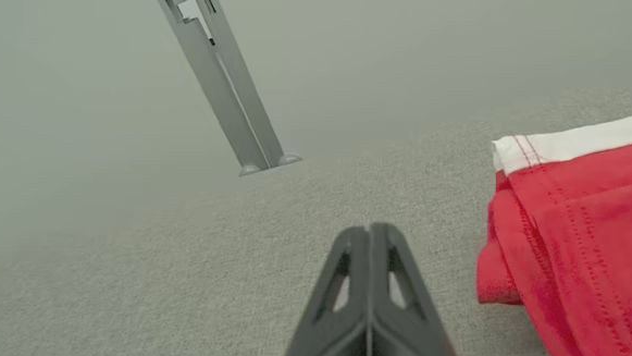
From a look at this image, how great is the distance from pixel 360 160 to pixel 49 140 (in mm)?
625

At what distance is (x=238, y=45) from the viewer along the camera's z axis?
0.77 m

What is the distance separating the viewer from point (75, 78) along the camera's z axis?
2.686 ft

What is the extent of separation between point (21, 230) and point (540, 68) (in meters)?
0.89

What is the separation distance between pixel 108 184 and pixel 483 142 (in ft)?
2.24

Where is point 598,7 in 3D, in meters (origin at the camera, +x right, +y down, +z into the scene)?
(0.366, -0.221, 0.677)

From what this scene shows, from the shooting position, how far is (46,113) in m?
0.85

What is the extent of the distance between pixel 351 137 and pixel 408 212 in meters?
0.47

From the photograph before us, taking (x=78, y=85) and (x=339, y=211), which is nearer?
(x=339, y=211)

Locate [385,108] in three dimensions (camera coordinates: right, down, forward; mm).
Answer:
(103, -101, 783)

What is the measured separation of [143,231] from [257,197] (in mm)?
105

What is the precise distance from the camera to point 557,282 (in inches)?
7.07

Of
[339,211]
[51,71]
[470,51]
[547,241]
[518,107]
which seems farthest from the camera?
[51,71]

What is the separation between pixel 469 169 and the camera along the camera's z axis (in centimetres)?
37.2

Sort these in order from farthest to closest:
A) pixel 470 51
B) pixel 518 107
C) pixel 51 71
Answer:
pixel 51 71 → pixel 470 51 → pixel 518 107

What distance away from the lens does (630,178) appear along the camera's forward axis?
21.1 cm

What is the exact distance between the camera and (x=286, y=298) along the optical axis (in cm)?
31.6

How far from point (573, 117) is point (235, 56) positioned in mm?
505

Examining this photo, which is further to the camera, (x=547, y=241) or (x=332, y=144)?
(x=332, y=144)

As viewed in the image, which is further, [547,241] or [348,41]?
[348,41]

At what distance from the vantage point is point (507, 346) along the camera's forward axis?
233mm

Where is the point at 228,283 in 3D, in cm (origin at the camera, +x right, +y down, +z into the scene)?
(-5.5, 6.8, 34.9)

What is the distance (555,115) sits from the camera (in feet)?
1.33
